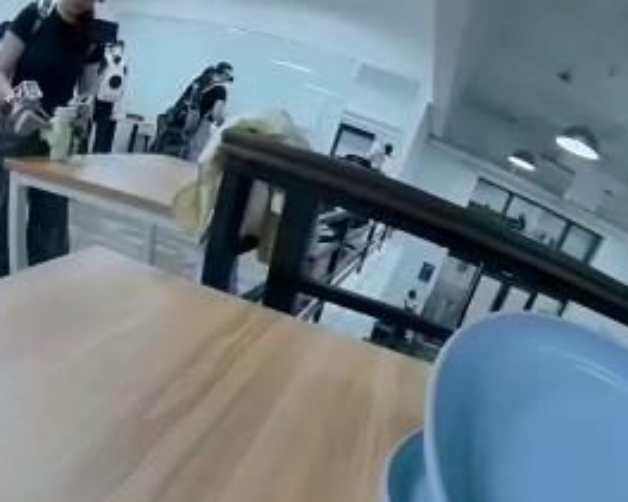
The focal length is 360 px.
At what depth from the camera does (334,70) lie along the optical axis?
190.53 inches

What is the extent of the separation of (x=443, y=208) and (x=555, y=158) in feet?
20.38

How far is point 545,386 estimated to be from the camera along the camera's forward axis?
0.466 feet

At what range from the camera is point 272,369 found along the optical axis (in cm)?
46.0

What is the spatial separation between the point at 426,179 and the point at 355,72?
2.46 m

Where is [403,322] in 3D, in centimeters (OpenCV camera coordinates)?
(17.2, 13.9, 69.5)

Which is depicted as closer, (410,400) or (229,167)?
(410,400)

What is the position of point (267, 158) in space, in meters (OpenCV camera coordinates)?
(-0.085, -0.165, 0.689)

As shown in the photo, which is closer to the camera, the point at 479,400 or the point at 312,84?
the point at 479,400

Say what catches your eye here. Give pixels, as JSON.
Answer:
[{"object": "person", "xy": [58, 91]}]

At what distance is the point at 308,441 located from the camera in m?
0.34

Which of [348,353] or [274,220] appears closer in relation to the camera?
[348,353]

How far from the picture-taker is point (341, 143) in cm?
517.4

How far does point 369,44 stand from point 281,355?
4.95m

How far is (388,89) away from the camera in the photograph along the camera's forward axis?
15.818 ft

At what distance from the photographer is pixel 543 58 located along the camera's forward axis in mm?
3605

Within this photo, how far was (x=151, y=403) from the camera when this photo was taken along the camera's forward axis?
1.167 feet

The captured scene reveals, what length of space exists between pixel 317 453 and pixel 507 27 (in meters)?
4.67
